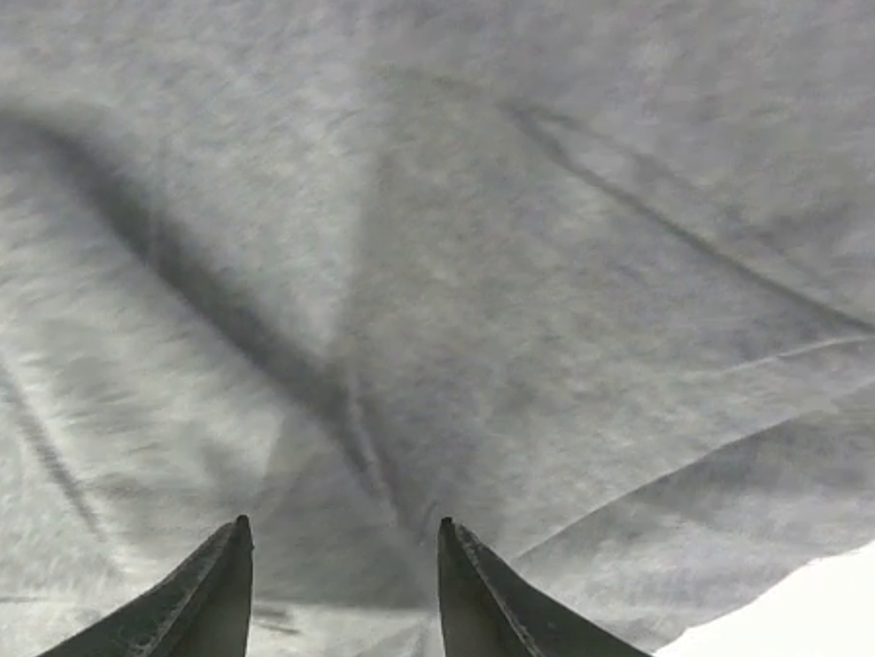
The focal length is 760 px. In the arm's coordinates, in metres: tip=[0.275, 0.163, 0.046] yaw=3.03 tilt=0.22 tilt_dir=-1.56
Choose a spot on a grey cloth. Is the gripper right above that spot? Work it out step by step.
Grey cloth: pixel (582, 263)
Spot straight below the gripper: (346, 437)
Error right in the image ≈ 0.046 m
Error up in the image ≈ 0.044 m
Image right, in the arm's axes = (cos(yaw), sin(yaw)) = (cos(3.03), sin(3.03)) = (-0.994, 0.111)
Image up, in the arm's axes = (-sin(yaw), cos(yaw)) = (-0.111, -0.994)
Move = error right × image right + error up × image up = 0.046 × (-0.994, 0.111) + 0.044 × (-0.111, -0.994) = (-0.051, -0.039) m
Goal = tip + move = (0.275, 0.163) + (-0.051, -0.039) = (0.224, 0.124) m
Length of the move = √((-0.051)² + (-0.039)²) = 0.064 m
Lined up (within 0.02 m)? 0.064 ≥ 0.02, so no
